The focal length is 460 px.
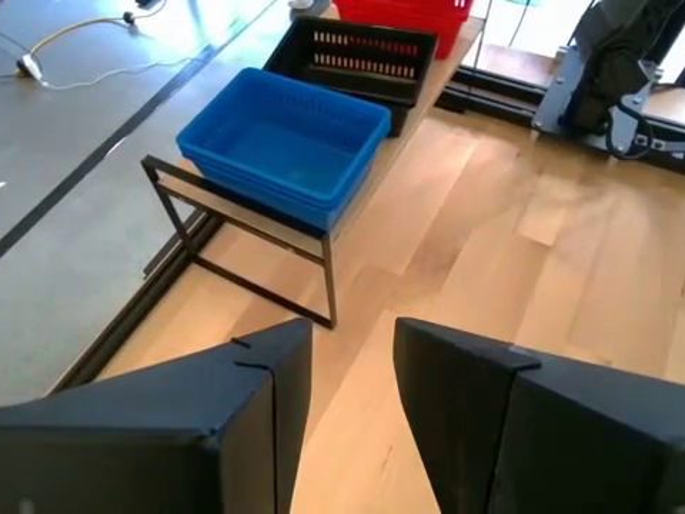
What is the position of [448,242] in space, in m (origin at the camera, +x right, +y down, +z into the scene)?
(0.135, -0.019, 0.604)

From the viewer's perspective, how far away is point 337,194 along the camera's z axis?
14.45 inches

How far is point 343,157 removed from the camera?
1.495 feet

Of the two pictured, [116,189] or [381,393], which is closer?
[381,393]

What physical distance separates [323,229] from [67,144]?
6.271 feet

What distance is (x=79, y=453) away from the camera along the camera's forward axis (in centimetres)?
3.6

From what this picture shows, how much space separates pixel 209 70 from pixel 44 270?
3.923ft

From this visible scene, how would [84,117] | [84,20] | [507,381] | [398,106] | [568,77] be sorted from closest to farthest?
[507,381] < [398,106] < [568,77] < [84,117] < [84,20]

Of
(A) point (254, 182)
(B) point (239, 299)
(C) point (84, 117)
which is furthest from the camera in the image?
(C) point (84, 117)

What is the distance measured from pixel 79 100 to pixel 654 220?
7.380 ft

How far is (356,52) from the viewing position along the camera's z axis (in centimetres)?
54.9

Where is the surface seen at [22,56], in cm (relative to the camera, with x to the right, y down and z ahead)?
(-164.5, -103.1, 224.9)

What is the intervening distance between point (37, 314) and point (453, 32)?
1471mm

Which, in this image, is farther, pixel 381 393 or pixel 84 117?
pixel 84 117

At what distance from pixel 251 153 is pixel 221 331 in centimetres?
21.3

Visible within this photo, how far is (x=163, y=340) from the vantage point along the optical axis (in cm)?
52.6

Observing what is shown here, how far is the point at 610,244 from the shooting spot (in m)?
0.60

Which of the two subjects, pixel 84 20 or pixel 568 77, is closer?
pixel 568 77

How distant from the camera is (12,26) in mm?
2429

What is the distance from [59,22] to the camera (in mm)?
2447

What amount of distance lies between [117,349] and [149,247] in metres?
1.14

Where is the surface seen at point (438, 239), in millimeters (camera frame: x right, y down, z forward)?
(123, -23, 607)

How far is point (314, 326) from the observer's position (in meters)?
0.54
